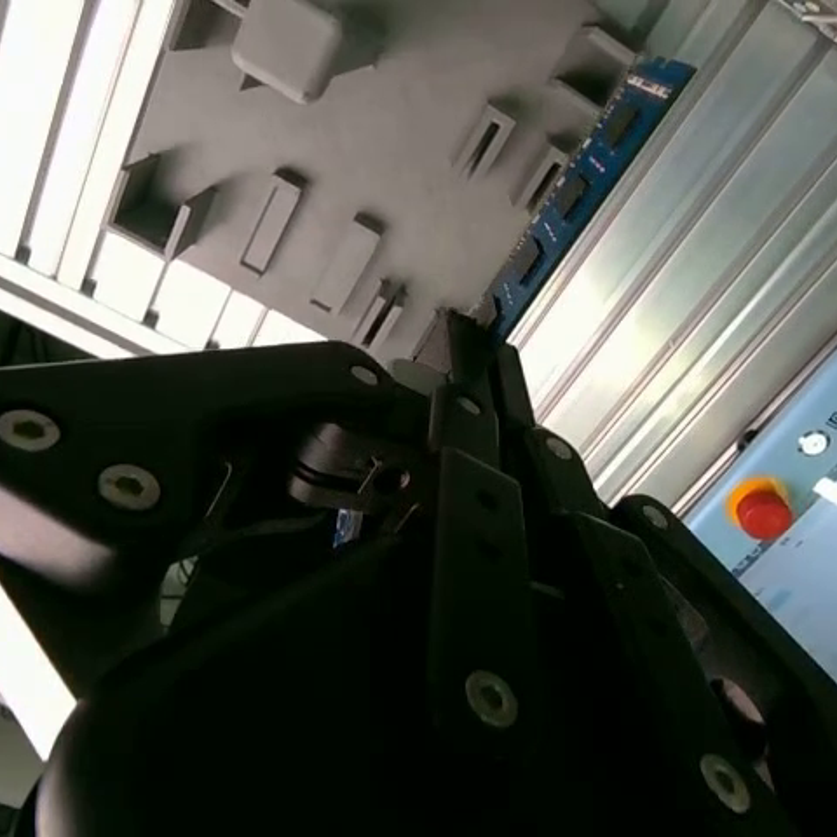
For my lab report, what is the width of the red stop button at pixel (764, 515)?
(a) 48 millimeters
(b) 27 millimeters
b
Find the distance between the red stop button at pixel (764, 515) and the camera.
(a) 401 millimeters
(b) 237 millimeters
a
